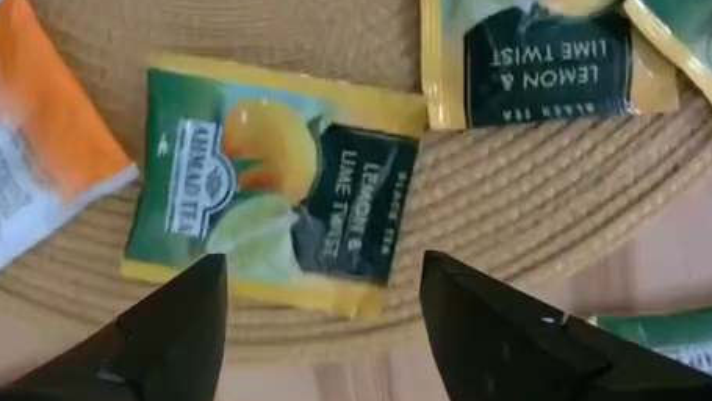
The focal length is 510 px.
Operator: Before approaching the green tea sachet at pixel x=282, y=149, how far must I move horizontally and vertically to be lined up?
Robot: Left: 0.5 inches; up: 0.7 inches.
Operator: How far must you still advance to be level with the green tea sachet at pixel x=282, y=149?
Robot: 1.6 inches.
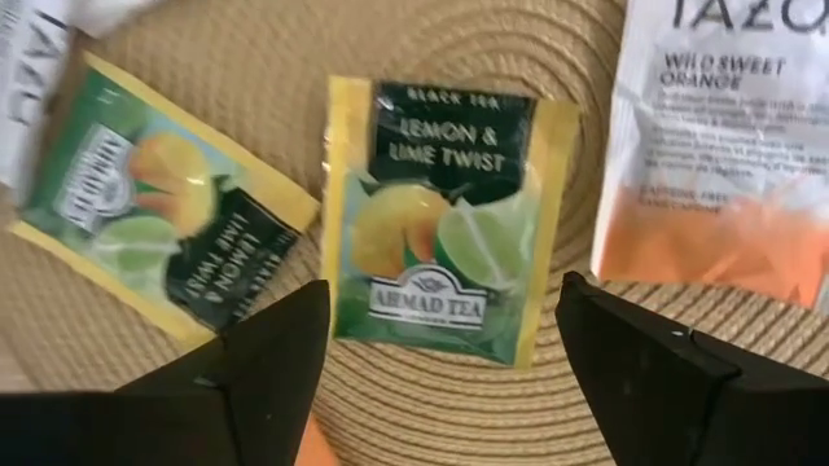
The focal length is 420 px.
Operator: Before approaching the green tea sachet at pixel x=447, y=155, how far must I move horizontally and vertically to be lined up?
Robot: Left: 0.0 inches; up: 1.3 inches.
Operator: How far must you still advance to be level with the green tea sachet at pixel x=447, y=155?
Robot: 0.9 inches.
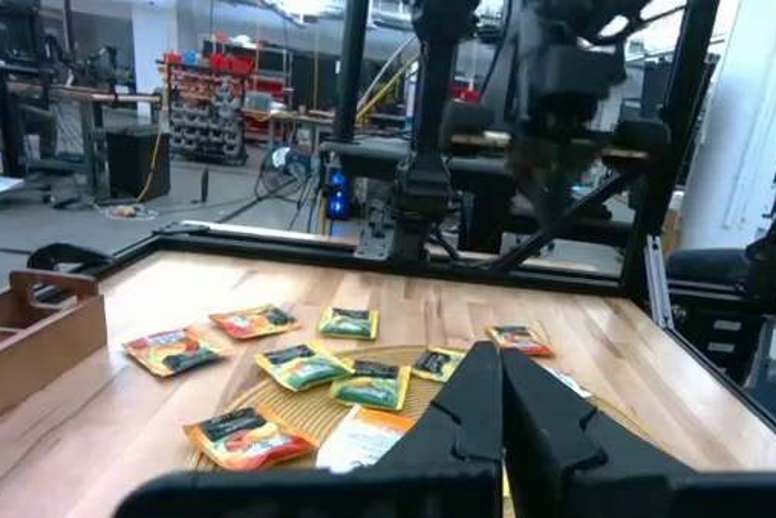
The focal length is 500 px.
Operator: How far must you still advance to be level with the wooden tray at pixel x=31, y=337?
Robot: 9.6 inches.
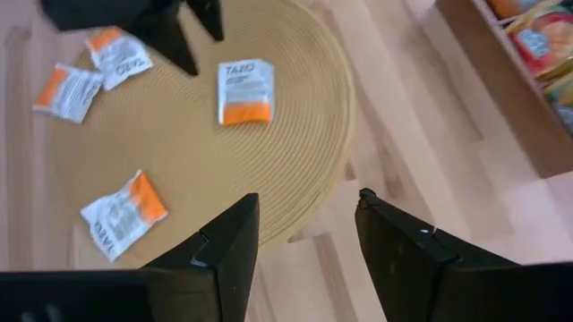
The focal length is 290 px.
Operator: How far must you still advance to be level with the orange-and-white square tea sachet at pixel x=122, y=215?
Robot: 6.6 inches.
